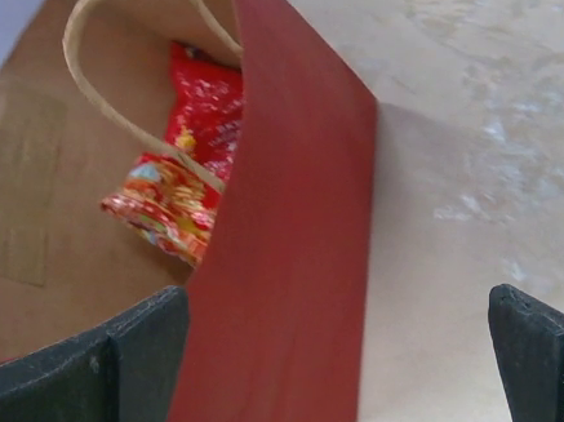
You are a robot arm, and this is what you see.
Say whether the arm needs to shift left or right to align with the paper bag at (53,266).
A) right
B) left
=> B
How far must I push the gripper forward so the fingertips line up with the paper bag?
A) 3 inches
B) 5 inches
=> B
